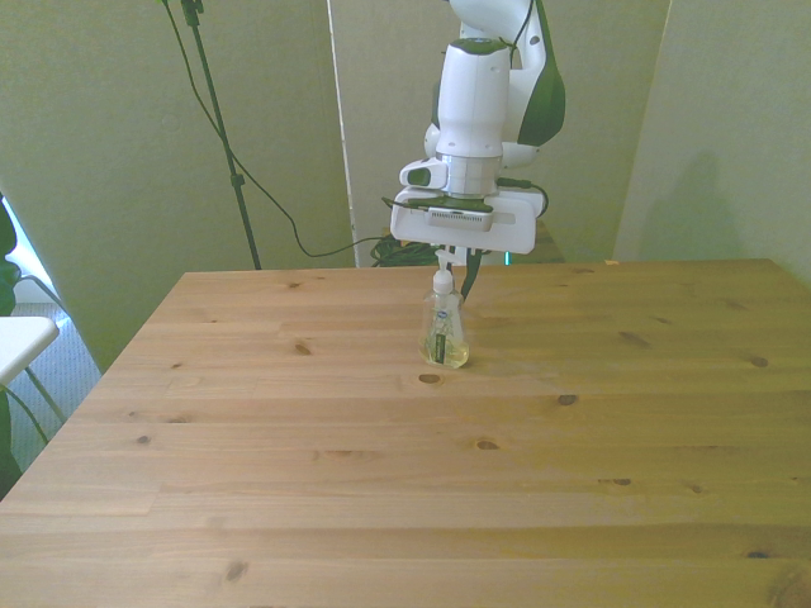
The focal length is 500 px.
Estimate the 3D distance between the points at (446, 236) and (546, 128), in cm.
19.3
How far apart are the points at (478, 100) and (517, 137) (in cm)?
12.5
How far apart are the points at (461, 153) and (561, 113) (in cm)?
16.4
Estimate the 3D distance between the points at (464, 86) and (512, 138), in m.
0.138
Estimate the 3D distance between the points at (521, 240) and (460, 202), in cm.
9.5
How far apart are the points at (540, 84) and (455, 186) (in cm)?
18.1
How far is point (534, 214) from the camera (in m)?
0.641
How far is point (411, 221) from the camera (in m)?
0.686
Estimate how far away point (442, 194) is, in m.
0.659
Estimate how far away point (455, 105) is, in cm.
58.9
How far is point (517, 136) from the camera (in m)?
0.681
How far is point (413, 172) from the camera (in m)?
0.643
